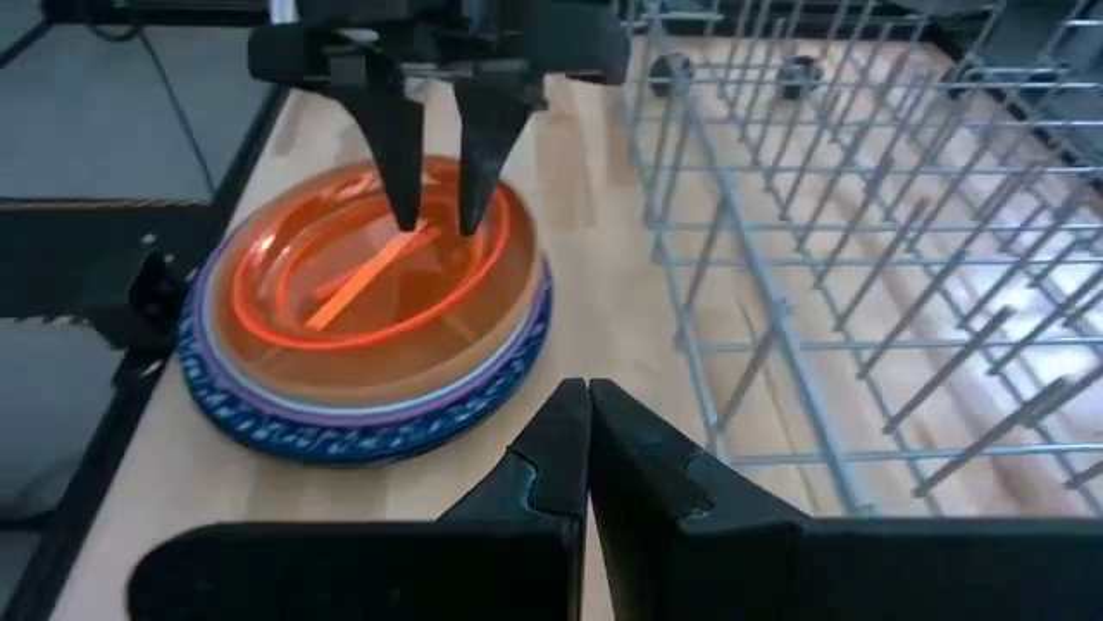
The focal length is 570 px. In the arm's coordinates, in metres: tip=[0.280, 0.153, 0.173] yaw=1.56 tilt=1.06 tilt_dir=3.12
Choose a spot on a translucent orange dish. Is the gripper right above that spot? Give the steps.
Translucent orange dish: at (373, 268)
Going straight down, the gripper lands at: (567, 619)
Error right in the image: about -0.111 m
Error up in the image: about 0.170 m
Image right, in the arm's axes = (cos(yaw), sin(yaw)) = (cos(1.56), sin(1.56)) = (0.011, 1.000)
Image up, in the arm's axes = (-sin(yaw), cos(yaw)) = (-1.000, 0.011)
Move = error right * image right + error up * image up = -0.111 * (0.011, 1.000) + 0.170 * (-1.000, 0.011) = (-0.171, -0.109) m
Goal = tip + move = (0.280, 0.153) + (-0.171, -0.109) = (0.109, 0.044) m
Distance to move = sqrt((-0.171)^2 + (-0.109)^2) = 0.203 m
Lined up (within 0.02 m)? 0.203 >= 0.02, so no
